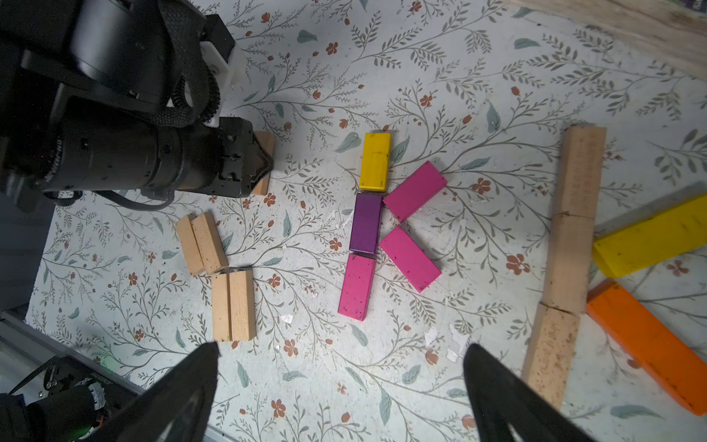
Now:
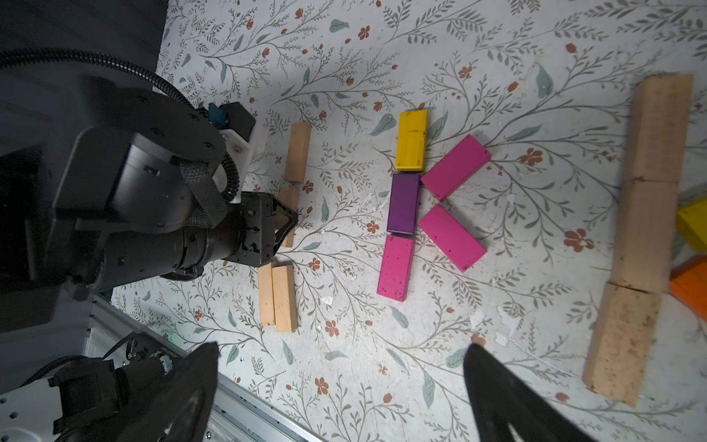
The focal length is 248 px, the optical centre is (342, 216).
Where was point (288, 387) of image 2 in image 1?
[242, 411]
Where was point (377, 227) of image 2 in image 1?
[339, 244]
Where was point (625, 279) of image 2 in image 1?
[553, 300]
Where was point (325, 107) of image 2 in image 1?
[290, 118]
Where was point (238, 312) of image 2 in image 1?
[188, 332]
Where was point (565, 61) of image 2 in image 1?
[510, 102]
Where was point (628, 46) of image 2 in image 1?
[559, 96]
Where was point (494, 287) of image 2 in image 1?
[447, 306]
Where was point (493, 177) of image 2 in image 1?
[449, 202]
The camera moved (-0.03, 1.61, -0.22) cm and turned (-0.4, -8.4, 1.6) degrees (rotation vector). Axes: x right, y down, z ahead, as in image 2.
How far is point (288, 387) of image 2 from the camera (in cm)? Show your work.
In image 1: (242, 411)
Lens distortion: small, but non-square pixels can throw off triangulation
Depth by eye ≈ 31.5 cm
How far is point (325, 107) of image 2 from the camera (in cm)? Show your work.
In image 1: (290, 118)
Lens distortion: small, but non-square pixels can throw off triangulation
Depth by eye ≈ 33.9 cm
